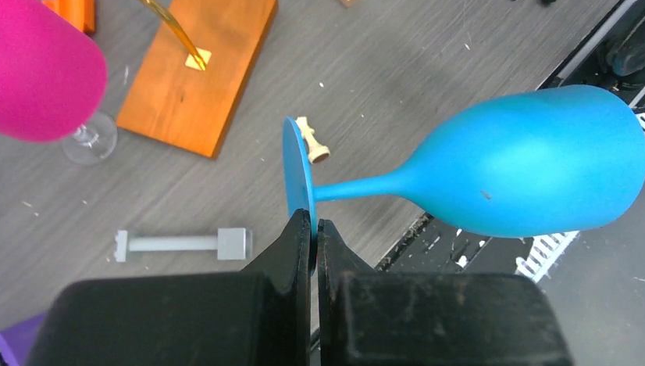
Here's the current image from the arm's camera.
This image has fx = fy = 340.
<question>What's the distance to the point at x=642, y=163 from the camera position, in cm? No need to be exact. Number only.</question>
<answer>16</answer>
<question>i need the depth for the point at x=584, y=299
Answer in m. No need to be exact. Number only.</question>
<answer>0.36</answer>
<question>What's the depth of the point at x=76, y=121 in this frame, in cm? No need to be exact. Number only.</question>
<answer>22</answer>
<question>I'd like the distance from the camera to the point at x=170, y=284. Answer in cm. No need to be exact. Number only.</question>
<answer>3</answer>
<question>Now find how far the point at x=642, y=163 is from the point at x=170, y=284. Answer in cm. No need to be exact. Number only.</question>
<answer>21</answer>
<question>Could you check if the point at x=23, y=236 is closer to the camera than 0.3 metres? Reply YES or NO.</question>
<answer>NO</answer>
